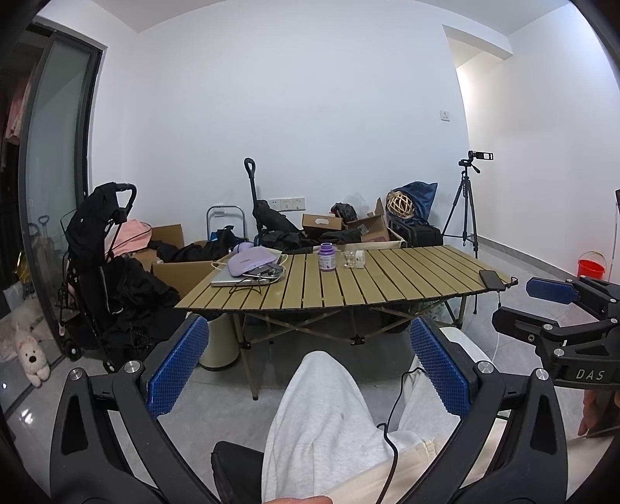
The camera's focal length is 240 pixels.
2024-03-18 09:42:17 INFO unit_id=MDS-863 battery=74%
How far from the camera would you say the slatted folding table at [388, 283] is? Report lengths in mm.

731 mm.

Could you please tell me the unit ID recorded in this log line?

MDS-863

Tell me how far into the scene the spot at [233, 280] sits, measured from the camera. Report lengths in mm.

809 mm.

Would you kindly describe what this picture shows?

A seated person in light grey trousers faces a slatted folding table in a white-walled room, with boxes and bags piled behind it and black gripper jaws with blue pads in the foreground.

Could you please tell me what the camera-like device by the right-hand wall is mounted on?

A black tripod.

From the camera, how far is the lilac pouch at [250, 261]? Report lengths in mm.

872 mm.

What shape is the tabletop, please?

The tabletop is a long rectangle made of parallel slats.

